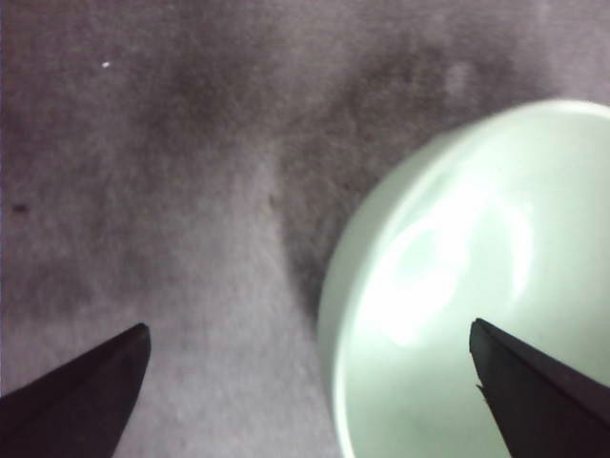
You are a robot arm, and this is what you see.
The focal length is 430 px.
the bowl at [477, 285] distance along gripper axis = 5.5 cm
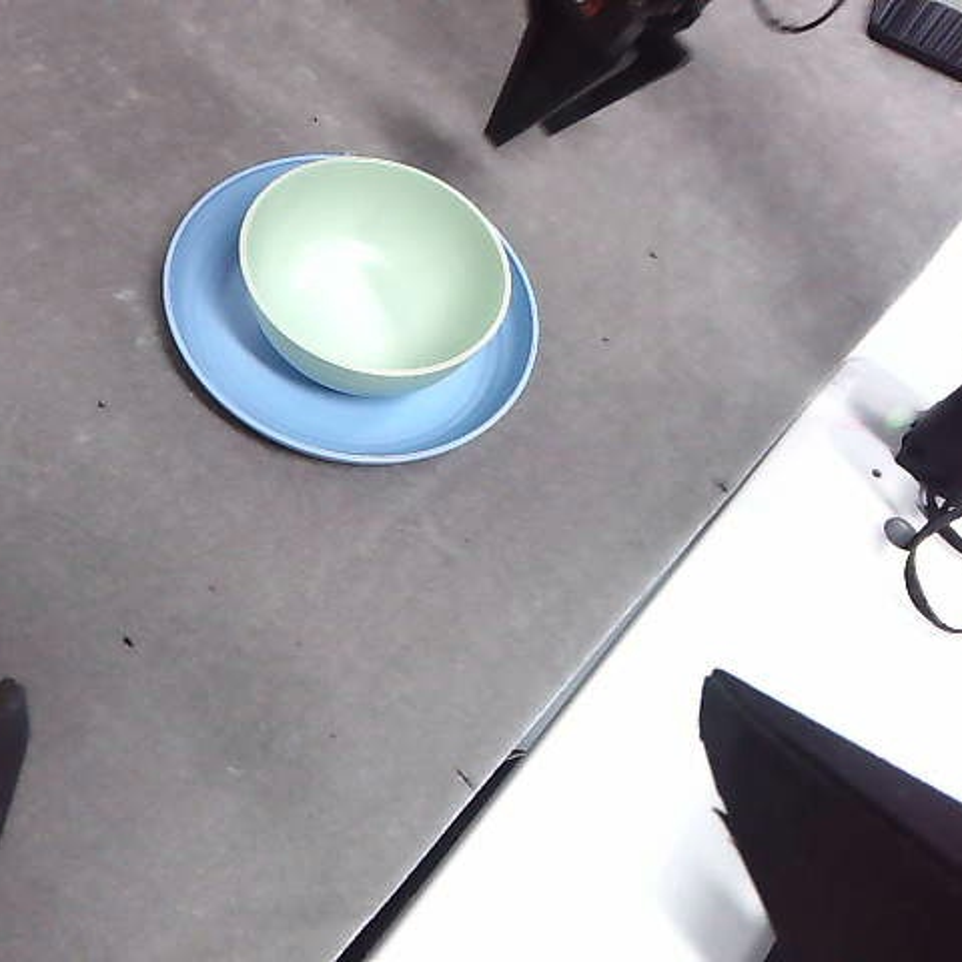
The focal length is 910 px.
the plate at [213, 301] distance along gripper axis = 37.2 cm
